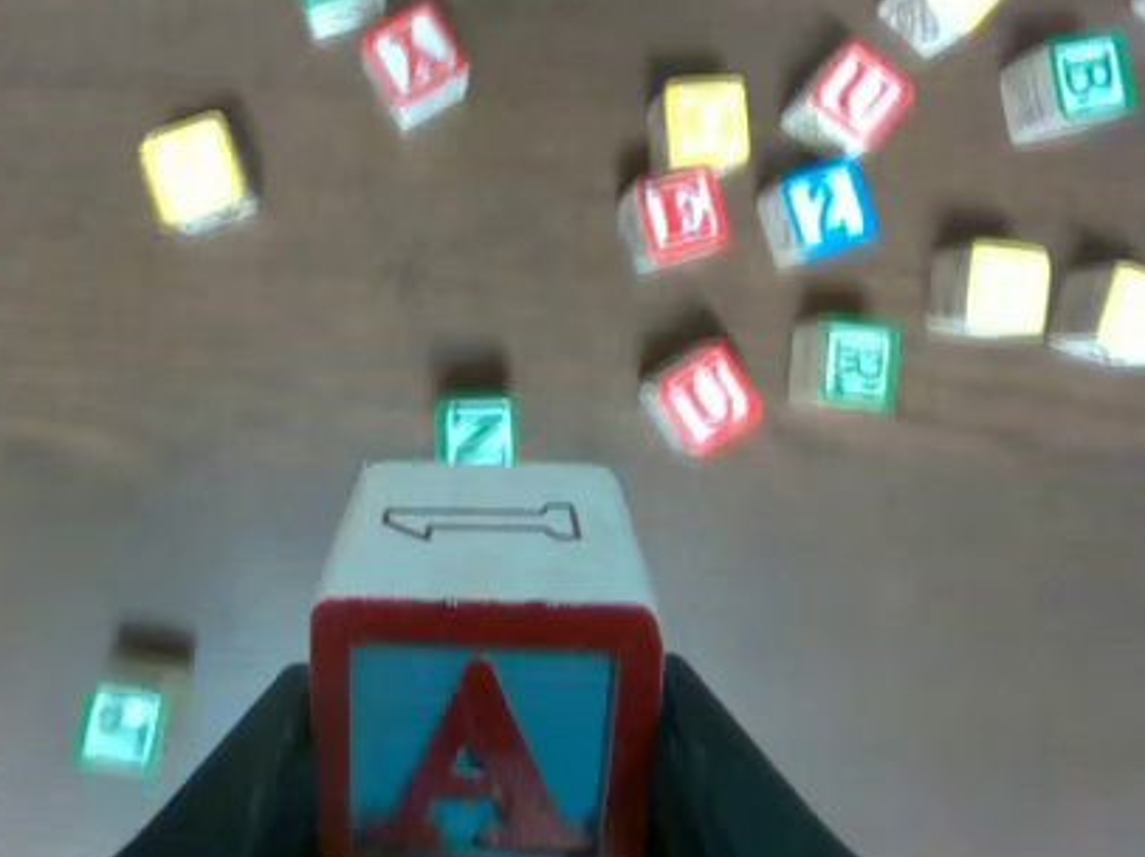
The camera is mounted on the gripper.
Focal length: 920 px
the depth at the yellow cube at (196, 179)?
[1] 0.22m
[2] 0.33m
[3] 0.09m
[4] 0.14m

[2]

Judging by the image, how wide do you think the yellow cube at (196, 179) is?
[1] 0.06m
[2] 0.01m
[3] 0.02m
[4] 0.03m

[4]

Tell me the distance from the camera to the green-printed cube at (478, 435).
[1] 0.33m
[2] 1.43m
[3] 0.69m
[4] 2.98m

[1]

